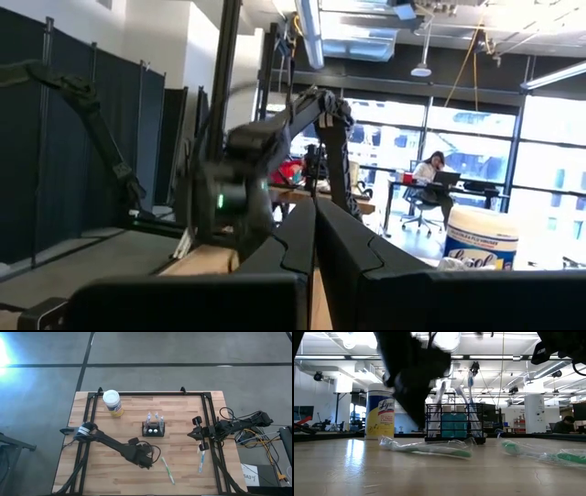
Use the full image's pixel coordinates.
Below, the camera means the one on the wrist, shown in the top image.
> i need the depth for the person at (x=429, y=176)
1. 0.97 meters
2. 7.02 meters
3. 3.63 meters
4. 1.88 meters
3. 3.63 meters
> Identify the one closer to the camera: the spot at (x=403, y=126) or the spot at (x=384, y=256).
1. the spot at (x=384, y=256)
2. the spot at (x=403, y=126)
1. the spot at (x=384, y=256)
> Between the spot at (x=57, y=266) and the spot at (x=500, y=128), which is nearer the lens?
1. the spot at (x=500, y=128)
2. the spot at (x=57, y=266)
2. the spot at (x=57, y=266)
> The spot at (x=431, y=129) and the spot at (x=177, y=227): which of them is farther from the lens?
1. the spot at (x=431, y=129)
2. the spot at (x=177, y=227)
1. the spot at (x=431, y=129)
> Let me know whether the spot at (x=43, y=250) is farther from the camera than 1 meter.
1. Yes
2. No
1. Yes
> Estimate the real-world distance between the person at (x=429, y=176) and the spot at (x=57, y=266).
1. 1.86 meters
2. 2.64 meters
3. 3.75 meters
3. 3.75 meters
